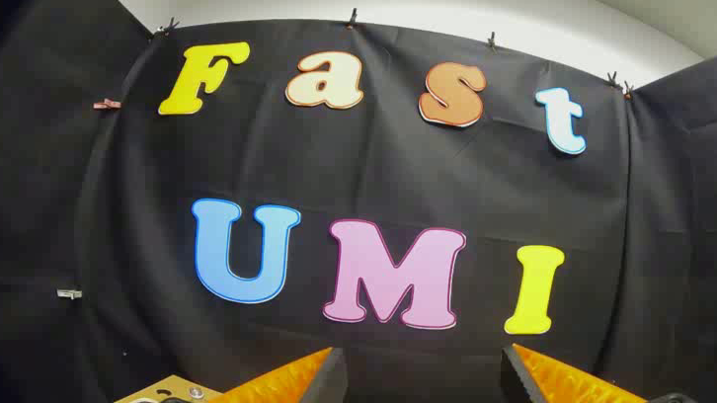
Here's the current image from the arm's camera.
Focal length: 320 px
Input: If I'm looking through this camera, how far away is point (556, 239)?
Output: Approximately 0.796 m.
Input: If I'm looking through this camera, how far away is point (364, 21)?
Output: Approximately 1.048 m.
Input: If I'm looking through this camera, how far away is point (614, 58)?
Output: Approximately 0.992 m.
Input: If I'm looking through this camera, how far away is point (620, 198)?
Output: Approximately 0.812 m.
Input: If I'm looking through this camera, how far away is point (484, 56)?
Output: Approximately 0.948 m.
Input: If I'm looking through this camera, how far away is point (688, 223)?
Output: Approximately 0.586 m.
